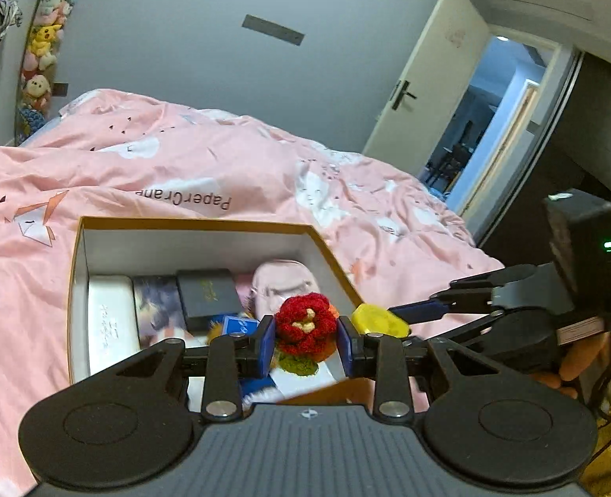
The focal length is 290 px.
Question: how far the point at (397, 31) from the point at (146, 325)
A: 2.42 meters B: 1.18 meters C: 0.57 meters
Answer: A

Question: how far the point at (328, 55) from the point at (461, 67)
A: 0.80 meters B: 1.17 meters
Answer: B

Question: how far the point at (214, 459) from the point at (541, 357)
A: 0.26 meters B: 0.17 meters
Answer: B

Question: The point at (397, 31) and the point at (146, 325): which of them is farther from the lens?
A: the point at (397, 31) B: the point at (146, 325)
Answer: A

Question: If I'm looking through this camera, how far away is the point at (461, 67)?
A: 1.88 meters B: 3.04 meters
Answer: A

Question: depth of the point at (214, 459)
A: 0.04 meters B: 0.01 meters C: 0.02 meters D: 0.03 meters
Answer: A

